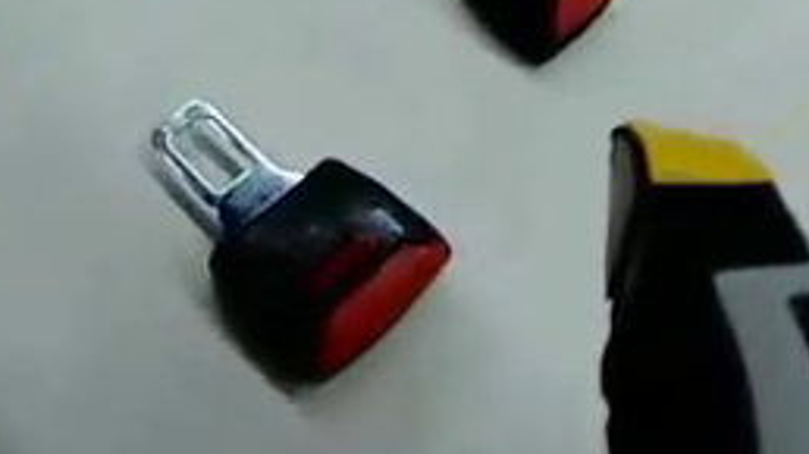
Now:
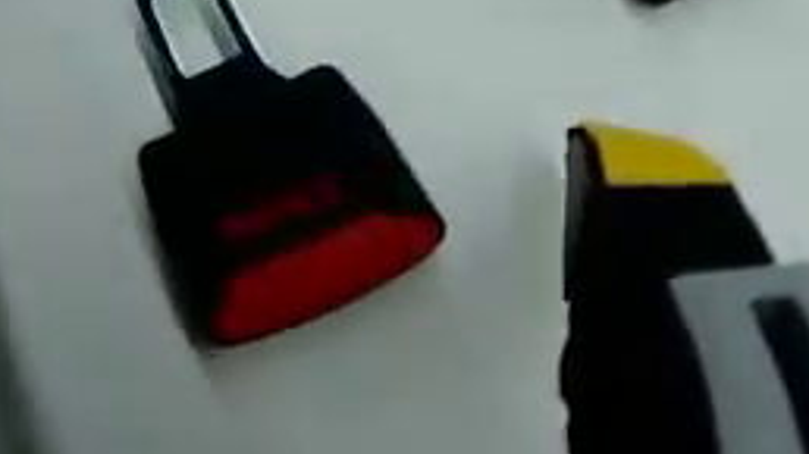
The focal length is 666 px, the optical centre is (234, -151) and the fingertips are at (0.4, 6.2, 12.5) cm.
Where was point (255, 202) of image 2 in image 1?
[324, 260]
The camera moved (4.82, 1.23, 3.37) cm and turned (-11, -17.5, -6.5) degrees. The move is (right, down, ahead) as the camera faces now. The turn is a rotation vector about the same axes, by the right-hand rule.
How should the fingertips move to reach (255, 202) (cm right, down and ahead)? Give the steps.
In image 1: (324, 260)
Lens distortion: large, but it mostly cancels out here
Without the rotation = (324, 260) rotated by (11, 17.5, 6.5) degrees = (486, 142)
Parallax in x = 486 - 255 = 231 px
Pixels from centre = 486 - 234 = 252 px
Depth = (focal length * move right - pixels from centre * move ahead) / parallax = (666 * 4.82 - 252 * 3.37) / 231 = (3210.12 - 849.24) / 231 = 2360.88 / 231 = 10.2 cm
Right of the camera: about 0.4 cm
Down from the camera: about 6.0 cm
From the fingertips = (right, down, depth) - fingertips = (0.4, 6.0, 10.2) - (0.4, 6.2, 12.5) = (0.0, -0.2, -2.3) cm
Would the fingertips close on that exact spot? yes
